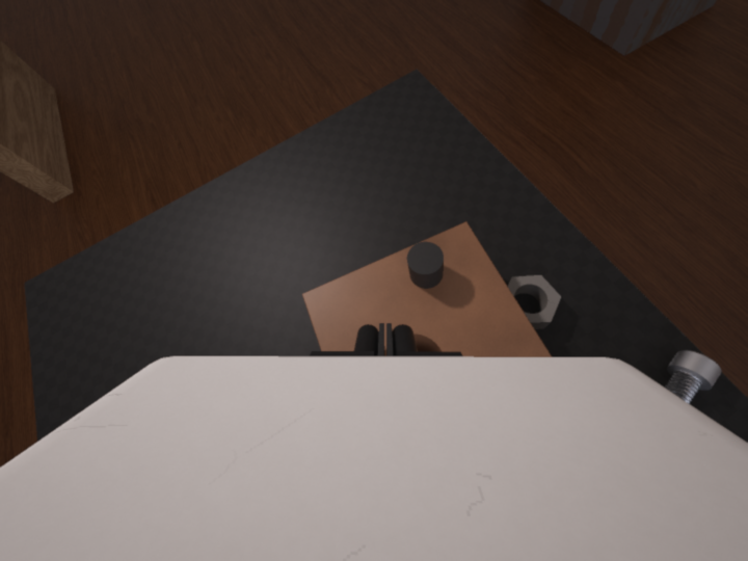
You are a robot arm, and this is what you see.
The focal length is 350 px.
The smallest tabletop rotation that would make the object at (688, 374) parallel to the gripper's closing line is 47°.
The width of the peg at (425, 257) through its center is 2.3 cm.
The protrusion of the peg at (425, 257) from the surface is 2.4 cm.
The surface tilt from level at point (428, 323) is 0°.
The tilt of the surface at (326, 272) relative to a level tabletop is 0°.
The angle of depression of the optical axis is 65°.
